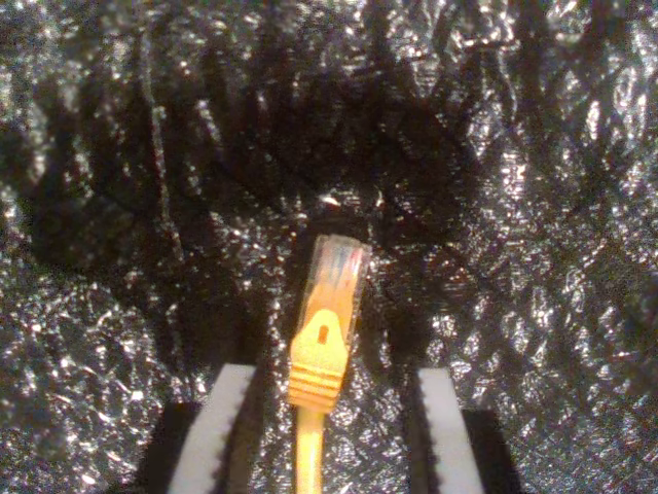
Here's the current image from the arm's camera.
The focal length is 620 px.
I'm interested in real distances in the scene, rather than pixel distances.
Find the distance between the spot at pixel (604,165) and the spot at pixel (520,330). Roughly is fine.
2 inches
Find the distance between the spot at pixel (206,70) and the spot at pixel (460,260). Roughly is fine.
3 inches
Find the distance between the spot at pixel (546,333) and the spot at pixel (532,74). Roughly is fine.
3 inches
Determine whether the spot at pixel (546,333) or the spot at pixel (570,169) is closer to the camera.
the spot at pixel (570,169)
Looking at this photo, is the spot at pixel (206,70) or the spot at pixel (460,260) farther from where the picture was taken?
the spot at pixel (460,260)
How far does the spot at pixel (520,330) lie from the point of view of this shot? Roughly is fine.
6 inches
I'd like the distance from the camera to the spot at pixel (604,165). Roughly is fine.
5 inches
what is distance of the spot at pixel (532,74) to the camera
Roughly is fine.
5 inches
